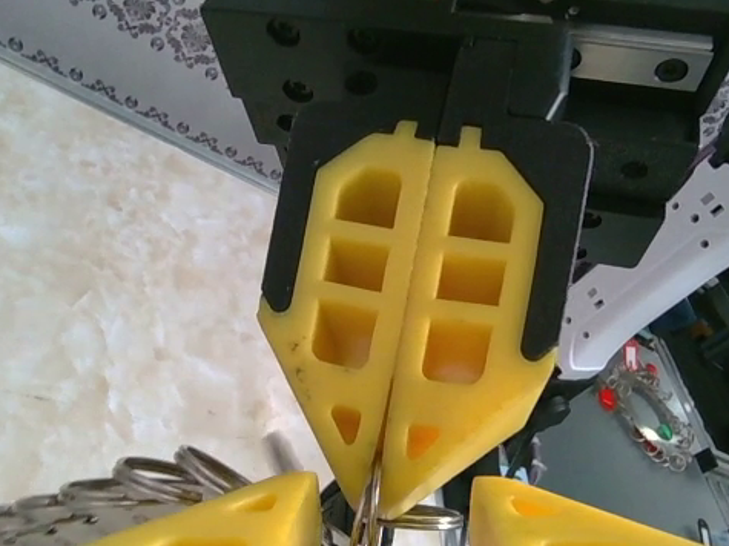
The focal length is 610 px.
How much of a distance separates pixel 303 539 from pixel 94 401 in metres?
0.370

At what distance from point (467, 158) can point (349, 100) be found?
0.081ft

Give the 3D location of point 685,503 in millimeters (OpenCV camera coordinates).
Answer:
(413, 297, 748)

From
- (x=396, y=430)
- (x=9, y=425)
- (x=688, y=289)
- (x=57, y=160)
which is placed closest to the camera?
(x=396, y=430)

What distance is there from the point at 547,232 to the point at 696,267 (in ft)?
1.220

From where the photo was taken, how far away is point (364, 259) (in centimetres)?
10.7

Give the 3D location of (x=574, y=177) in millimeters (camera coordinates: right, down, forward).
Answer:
(35, -16, 100)

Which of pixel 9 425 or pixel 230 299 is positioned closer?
pixel 9 425

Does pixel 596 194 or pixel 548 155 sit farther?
pixel 596 194

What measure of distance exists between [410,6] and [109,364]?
0.381 meters

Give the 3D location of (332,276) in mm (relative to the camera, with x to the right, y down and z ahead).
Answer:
(-6, 1, 108)

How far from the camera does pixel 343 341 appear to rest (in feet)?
0.358

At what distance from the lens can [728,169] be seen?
1.252ft

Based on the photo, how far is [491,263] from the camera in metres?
0.100

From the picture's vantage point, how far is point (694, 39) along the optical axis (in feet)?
0.366

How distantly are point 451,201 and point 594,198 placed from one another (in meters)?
0.056

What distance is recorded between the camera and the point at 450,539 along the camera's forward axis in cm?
49.1

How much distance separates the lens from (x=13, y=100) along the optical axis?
1.751 ft

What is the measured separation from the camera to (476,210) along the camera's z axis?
107 millimetres

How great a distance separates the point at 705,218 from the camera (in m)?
0.396

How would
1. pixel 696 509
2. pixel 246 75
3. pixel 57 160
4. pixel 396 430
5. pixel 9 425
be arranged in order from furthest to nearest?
1. pixel 696 509
2. pixel 57 160
3. pixel 9 425
4. pixel 246 75
5. pixel 396 430

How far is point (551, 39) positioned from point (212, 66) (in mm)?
612

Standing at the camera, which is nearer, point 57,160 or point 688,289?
point 688,289
